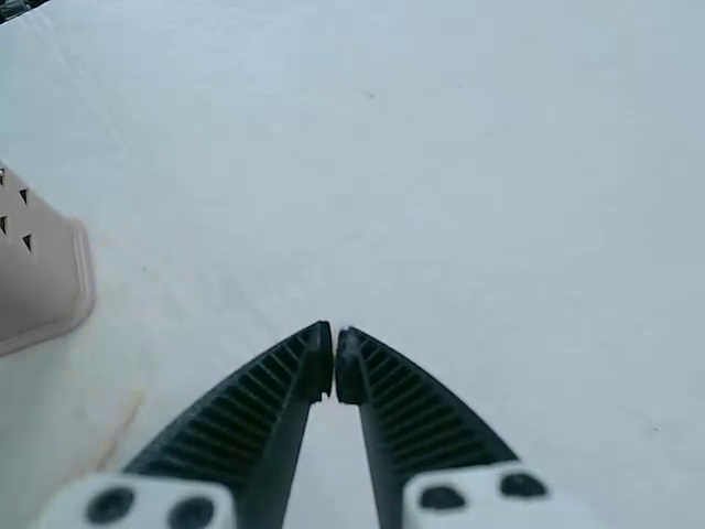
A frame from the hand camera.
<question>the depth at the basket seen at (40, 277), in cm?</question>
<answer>21.8 centimeters</answer>
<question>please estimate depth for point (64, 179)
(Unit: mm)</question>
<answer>294 millimeters</answer>
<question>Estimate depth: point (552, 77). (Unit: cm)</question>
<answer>29.8 centimeters</answer>
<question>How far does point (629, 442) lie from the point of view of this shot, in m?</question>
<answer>0.209 meters</answer>
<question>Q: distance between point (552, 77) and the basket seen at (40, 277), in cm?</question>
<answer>29.2 centimeters</answer>
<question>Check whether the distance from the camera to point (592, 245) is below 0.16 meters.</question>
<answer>no</answer>
